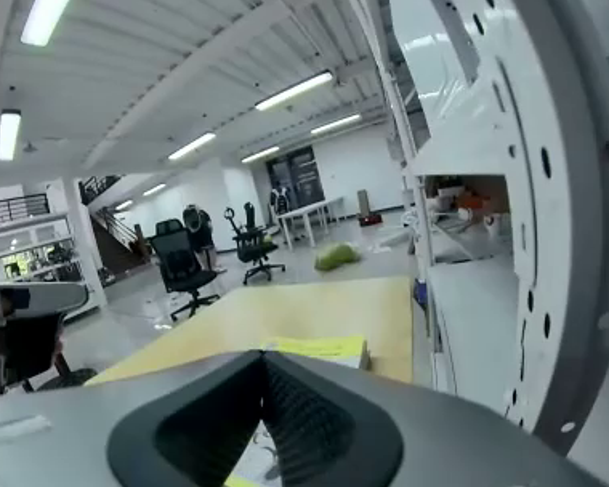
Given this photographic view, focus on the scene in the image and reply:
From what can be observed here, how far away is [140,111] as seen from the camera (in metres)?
2.330

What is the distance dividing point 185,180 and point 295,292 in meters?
4.629

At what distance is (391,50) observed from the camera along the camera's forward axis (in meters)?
0.645

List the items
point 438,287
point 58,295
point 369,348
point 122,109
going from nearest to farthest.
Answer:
1. point 58,295
2. point 369,348
3. point 438,287
4. point 122,109

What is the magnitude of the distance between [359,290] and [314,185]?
4.629m

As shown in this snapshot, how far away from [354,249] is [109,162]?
4.287 meters

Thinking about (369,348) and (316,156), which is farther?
(316,156)

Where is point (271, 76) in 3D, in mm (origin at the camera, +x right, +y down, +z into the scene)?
(-397, -2342, 2918)

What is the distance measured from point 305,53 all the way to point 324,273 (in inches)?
110.17

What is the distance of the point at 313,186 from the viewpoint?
506.0cm

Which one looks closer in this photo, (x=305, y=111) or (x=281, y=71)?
(x=281, y=71)

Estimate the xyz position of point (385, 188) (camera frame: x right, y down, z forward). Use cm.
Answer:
(180.8, -120.5, 523.0)

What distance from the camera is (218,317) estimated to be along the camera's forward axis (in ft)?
2.058

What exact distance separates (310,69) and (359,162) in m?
2.473

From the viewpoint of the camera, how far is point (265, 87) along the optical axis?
3159mm

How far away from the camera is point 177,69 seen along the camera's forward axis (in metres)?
2.033

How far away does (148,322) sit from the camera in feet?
7.621

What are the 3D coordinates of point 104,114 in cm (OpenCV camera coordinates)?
(-247.5, -164.6, 217.5)

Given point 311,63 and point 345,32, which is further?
point 311,63

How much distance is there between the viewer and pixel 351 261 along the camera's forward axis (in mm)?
3090

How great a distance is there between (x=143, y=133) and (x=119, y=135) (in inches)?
19.83

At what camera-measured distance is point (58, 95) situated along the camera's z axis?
4.696 ft

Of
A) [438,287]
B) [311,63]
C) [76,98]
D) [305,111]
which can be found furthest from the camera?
[305,111]
